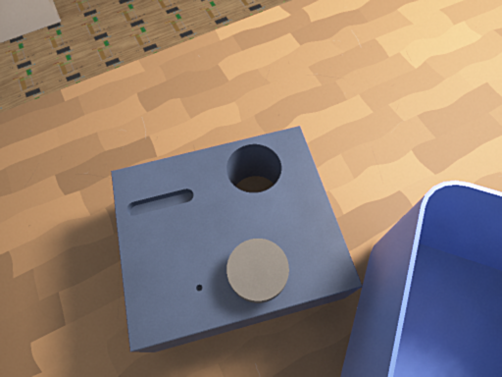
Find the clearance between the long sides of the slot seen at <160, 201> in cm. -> 1.1 cm.
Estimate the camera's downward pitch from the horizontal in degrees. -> 65 deg.
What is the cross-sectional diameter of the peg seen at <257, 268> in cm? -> 3.8 cm.
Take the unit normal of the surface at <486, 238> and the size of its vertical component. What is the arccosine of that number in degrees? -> 90 deg.
